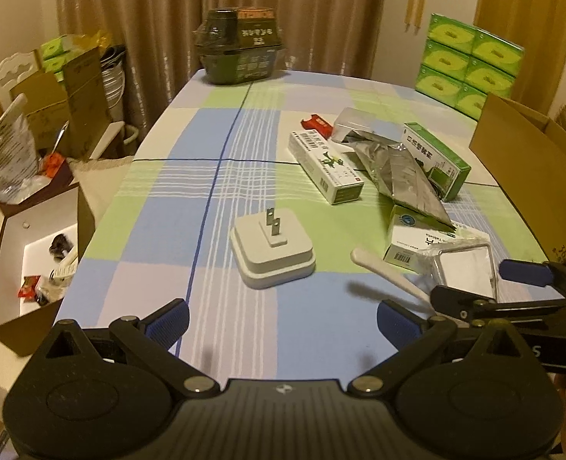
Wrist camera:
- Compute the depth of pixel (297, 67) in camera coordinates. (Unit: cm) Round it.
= 135
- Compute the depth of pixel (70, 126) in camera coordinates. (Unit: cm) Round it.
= 68
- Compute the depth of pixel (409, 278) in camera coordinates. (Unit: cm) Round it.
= 24
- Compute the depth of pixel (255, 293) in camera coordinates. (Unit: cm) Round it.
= 22
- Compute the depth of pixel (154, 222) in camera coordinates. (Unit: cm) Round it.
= 27
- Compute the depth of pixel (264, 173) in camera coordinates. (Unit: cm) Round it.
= 33
